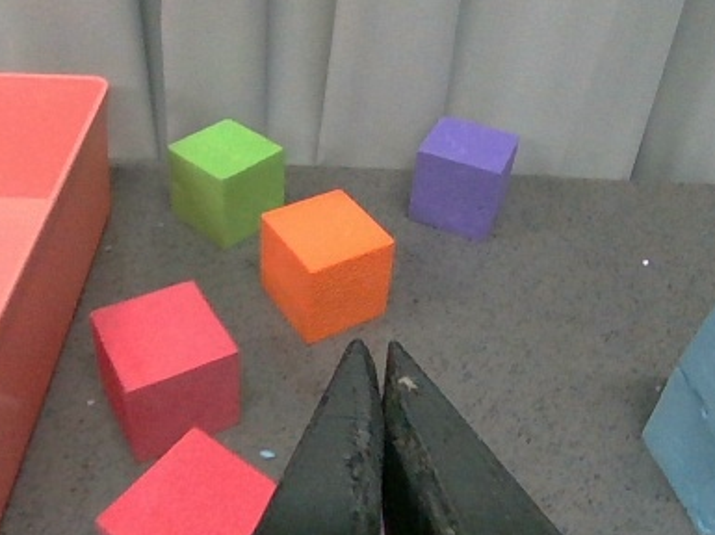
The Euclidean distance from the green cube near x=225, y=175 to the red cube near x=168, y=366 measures 174 millimeters.
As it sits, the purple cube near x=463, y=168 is 65 millimeters tall.
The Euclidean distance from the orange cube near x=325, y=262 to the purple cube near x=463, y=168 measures 149 millimeters.
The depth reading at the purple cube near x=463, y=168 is 519 millimeters.
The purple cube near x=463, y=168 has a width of 66 millimeters.
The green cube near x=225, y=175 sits 497 millimeters from the camera.
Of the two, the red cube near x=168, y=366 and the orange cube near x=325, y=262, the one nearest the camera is the red cube.
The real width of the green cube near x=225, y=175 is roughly 80 millimeters.
